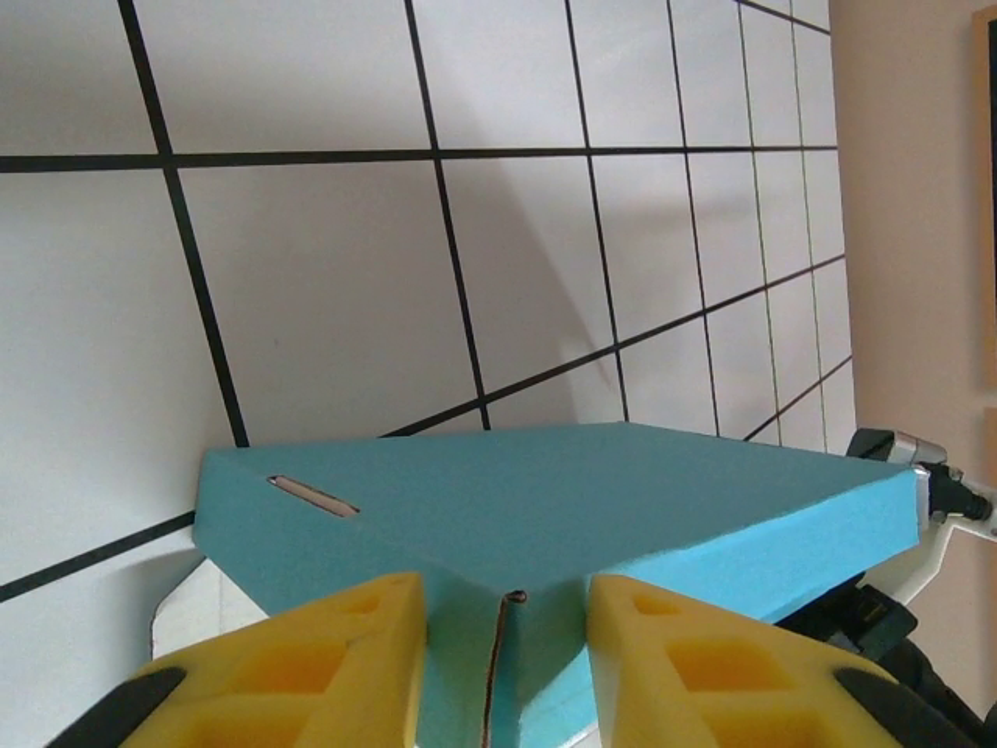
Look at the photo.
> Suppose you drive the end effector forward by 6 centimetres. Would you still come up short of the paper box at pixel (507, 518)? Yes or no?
no
